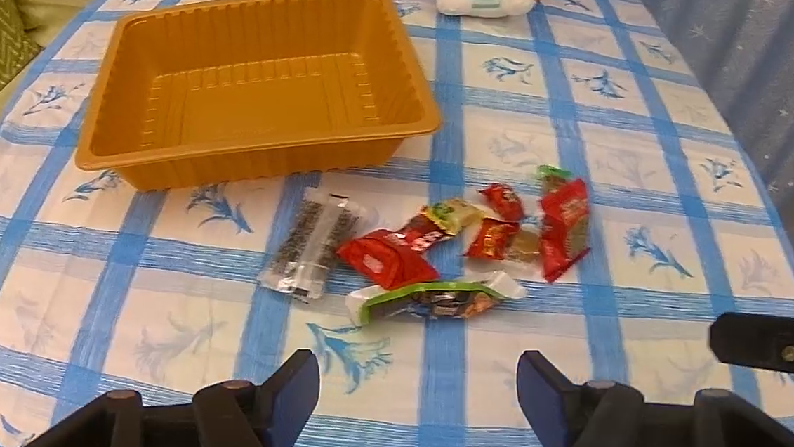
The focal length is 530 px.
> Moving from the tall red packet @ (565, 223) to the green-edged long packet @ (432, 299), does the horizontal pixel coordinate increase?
no
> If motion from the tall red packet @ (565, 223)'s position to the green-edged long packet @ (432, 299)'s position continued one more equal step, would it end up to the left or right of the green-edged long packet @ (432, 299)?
left
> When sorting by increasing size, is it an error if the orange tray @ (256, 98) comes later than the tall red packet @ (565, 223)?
no
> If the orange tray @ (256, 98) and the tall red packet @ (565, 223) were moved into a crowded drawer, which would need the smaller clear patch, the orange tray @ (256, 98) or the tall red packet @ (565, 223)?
the tall red packet
